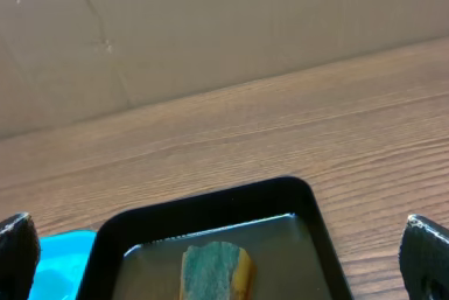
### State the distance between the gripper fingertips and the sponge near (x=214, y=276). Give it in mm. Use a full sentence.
The gap from the gripper tips to the sponge near (x=214, y=276) is around 199 millimetres.

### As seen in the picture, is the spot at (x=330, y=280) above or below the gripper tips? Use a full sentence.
The spot at (x=330, y=280) appears below the gripper tips in the picture.

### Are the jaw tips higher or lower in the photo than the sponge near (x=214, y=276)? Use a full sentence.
In the photo, the jaw tips appear higher than the sponge near (x=214, y=276).

